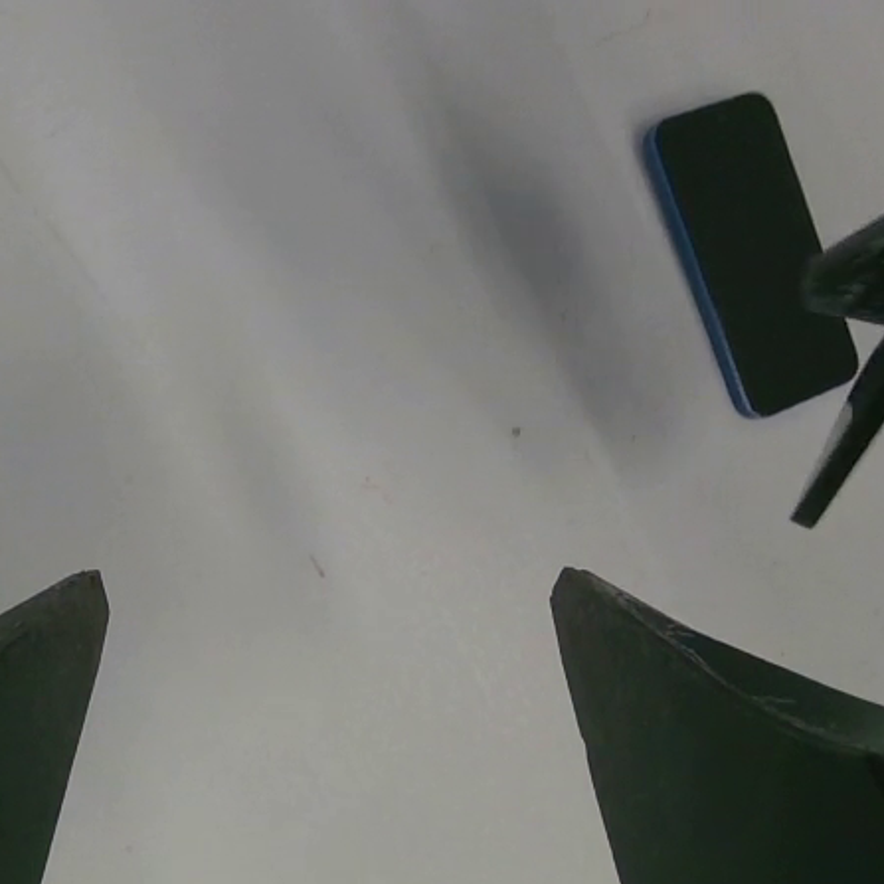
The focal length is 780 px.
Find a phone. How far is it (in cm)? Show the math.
Pixel: (718, 159)
Opposite edges: (700, 109), (802, 402)
Apparent span = sqrt((802 - 700)^2 + (402 - 109)^2) = 310 px
Real span: about 14.7 cm
Depth = focal length * real span / apparent span = 780 * 14.7 / 310 = 37.0 cm
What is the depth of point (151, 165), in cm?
30.8
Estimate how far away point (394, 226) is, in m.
0.330
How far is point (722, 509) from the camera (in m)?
0.360
